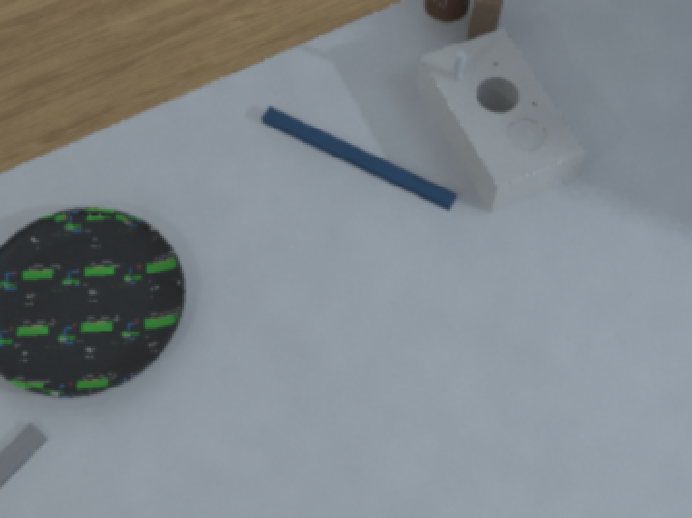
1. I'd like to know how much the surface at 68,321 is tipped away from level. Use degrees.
About 0°.
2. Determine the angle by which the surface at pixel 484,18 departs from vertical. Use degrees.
About 0°.
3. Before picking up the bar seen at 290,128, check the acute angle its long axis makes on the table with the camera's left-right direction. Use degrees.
About 29°.
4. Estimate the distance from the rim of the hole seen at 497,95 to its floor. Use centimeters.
About 5.0 cm.
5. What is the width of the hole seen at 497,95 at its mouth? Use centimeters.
About 4.7 cm.
